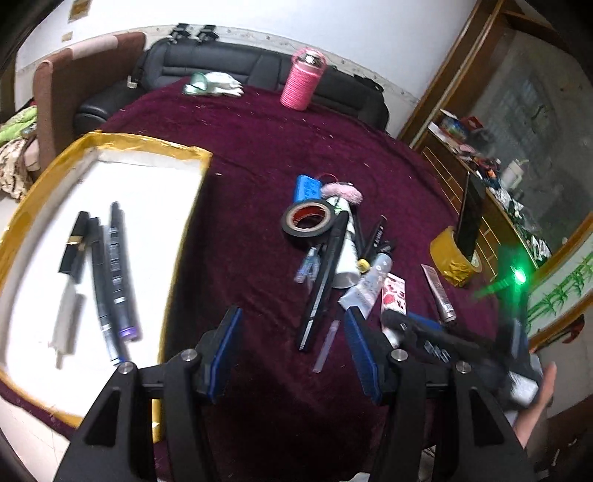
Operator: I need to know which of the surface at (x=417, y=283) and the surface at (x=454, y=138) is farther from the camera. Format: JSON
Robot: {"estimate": "surface at (x=454, y=138)"}
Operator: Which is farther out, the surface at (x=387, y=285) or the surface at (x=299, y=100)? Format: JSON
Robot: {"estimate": "surface at (x=299, y=100)"}
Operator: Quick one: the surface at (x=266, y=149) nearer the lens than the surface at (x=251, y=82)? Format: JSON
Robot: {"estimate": true}
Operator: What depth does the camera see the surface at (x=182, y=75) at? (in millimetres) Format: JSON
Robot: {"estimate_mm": 1000}
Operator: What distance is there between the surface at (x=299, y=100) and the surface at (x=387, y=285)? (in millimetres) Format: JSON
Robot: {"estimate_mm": 533}
